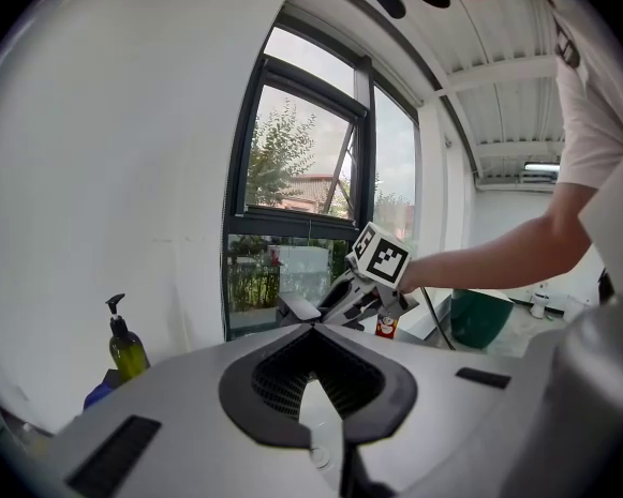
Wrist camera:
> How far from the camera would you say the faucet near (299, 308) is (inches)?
About 9.9 inches
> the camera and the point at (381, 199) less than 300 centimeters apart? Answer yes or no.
Yes
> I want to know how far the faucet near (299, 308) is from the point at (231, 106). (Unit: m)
About 0.489 meters
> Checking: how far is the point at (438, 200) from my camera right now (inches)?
About 46.4 inches
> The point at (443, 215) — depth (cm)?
About 117.1 centimeters
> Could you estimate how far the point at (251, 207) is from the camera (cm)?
About 61.4 centimeters
